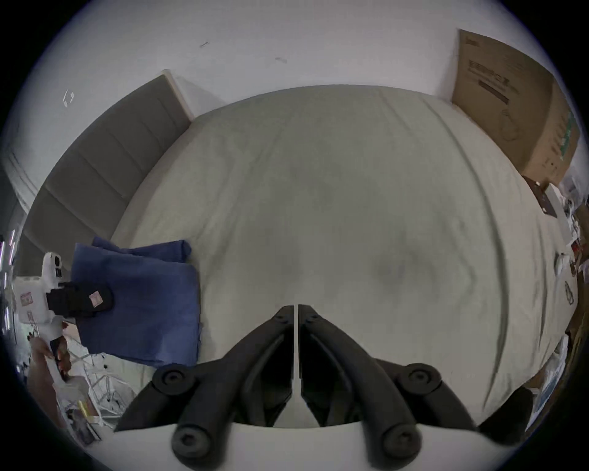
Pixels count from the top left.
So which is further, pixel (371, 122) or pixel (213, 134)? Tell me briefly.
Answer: Given pixel (371, 122) and pixel (213, 134), the farther one from the lens is pixel (213, 134).
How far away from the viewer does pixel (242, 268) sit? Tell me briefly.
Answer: From the viewpoint of this photo, pixel (242, 268) is 23.4 cm away.
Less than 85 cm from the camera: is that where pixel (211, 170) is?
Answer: Yes.
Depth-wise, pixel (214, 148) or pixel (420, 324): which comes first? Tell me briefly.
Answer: Between pixel (214, 148) and pixel (420, 324), the one more in the foreground is pixel (420, 324).
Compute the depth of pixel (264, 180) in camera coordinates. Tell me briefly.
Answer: The camera sees pixel (264, 180) at a depth of 31.4 cm.
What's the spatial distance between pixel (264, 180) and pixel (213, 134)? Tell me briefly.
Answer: The distance of pixel (264, 180) from pixel (213, 134) is about 39.7 cm.
